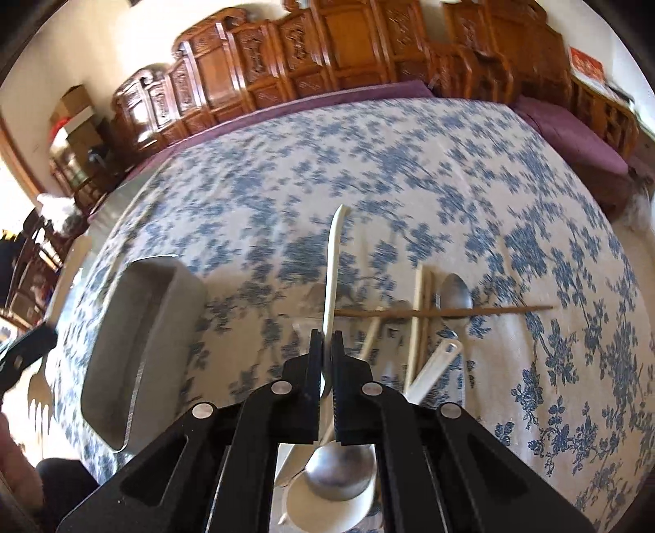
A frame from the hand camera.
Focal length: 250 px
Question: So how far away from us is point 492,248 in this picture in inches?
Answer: 8.1 inches from the camera.

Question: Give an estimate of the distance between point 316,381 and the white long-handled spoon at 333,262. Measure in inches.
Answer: That's roughly 2.6 inches.

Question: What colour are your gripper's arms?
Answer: My gripper's arms are black.

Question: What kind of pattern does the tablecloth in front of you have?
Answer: A leafy floral print

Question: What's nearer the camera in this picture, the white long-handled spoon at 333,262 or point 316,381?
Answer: Point 316,381 is nearer the lens.

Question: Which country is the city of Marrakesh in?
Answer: Marrakesh is in Morocco.

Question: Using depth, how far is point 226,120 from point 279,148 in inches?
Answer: It's about 40.8 inches.

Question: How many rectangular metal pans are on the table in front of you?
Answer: Just one

